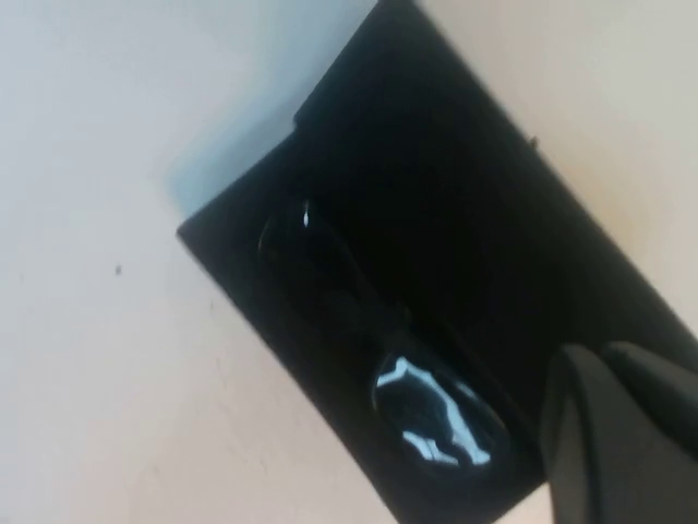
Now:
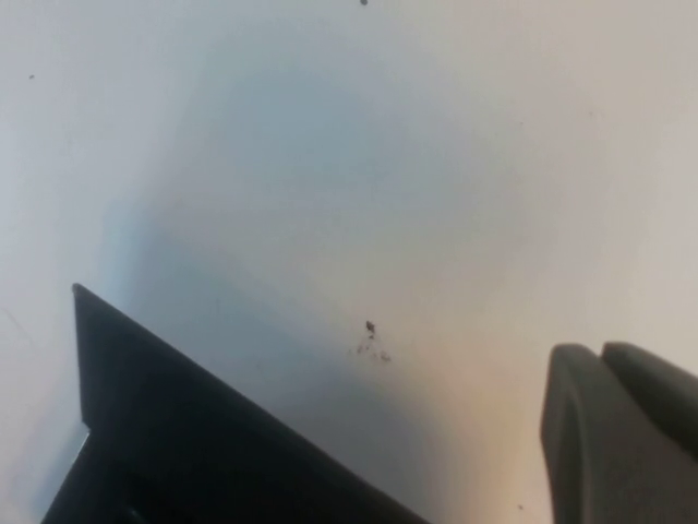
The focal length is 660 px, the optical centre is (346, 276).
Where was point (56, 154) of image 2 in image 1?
out of view
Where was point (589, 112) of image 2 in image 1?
out of view
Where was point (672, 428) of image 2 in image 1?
on the gripper
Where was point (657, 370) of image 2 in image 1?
on the gripper
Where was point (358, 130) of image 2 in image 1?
out of view
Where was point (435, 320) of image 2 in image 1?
[595, 167]
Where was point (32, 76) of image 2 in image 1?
out of view
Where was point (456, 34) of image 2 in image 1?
out of view
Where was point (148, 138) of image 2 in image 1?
out of view
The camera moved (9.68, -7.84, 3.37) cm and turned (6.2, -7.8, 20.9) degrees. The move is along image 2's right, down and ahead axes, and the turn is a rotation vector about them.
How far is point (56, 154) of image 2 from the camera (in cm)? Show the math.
Match in image 1: out of view, so can't triangulate
Estimated depth ≈ 30.6 cm
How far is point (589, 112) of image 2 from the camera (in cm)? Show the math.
Match in image 1: out of view, so can't triangulate
Estimated depth ≈ 24.6 cm
